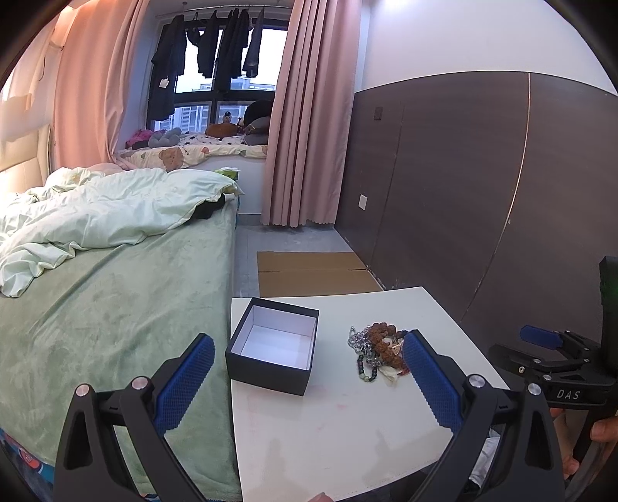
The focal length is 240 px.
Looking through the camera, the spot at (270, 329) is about 383 millimetres away.
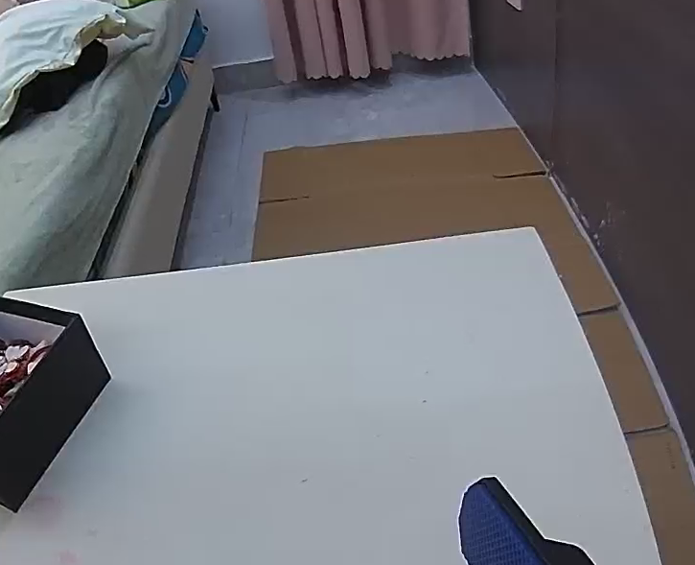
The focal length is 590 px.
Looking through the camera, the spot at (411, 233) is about 1205 millimetres away.
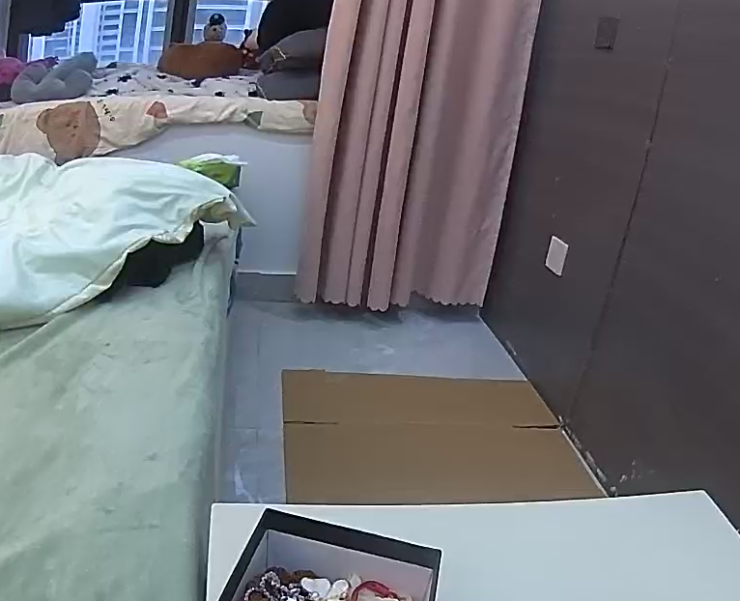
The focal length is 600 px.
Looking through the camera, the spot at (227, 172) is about 1396 millimetres away.
